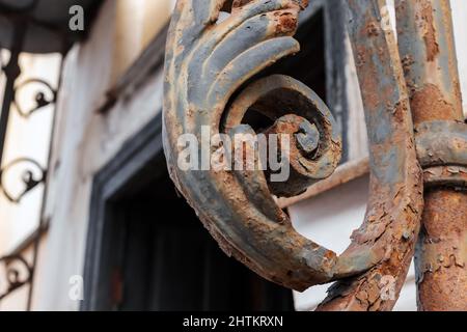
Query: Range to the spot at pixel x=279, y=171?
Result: 104.2cm
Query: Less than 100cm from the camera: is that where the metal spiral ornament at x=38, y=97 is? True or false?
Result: false
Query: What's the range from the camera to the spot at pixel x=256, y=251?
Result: 101.1cm
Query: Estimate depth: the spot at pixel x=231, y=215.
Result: 100.5cm
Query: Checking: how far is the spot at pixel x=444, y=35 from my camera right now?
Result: 115.1cm
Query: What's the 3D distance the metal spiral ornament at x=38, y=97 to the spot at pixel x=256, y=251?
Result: 199.1cm
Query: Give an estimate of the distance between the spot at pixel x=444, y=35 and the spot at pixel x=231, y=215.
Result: 33.5cm
